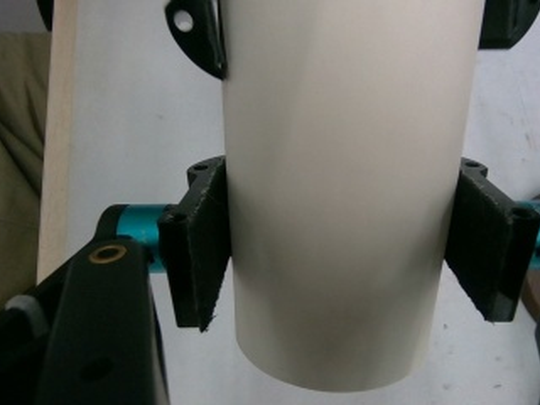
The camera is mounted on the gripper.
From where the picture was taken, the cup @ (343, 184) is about 7.3 centimetres away.
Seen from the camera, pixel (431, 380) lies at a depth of 19.4 centimetres.
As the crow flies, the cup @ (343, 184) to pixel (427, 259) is 3.1 centimetres.
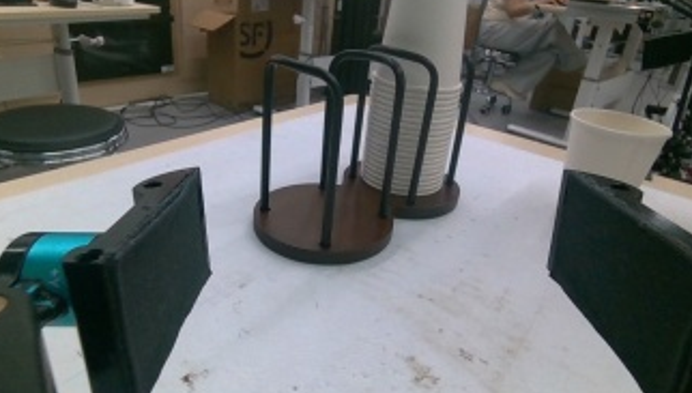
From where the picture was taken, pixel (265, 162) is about 33.8 centimetres away.
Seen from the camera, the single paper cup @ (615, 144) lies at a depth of 37.9 centimetres.
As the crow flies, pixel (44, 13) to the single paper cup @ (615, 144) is 139.6 centimetres.
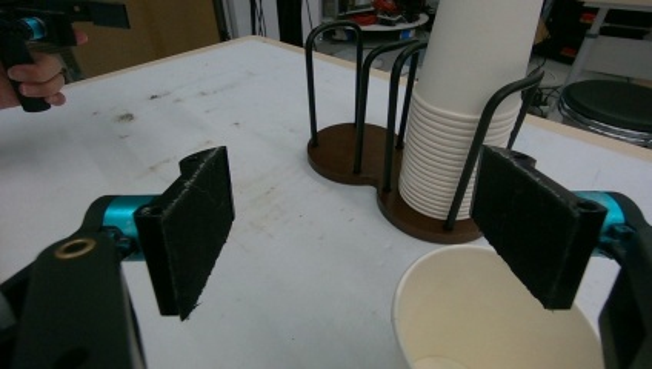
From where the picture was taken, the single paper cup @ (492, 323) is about 16.9 centimetres away.
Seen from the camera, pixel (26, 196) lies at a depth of 32.4 centimetres.
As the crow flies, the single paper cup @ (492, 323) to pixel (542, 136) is 31.1 centimetres.
